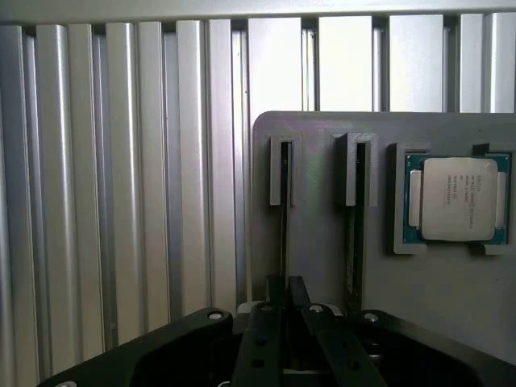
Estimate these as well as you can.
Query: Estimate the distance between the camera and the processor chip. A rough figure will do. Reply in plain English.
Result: It's 6 inches away.
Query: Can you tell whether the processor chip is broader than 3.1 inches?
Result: No.
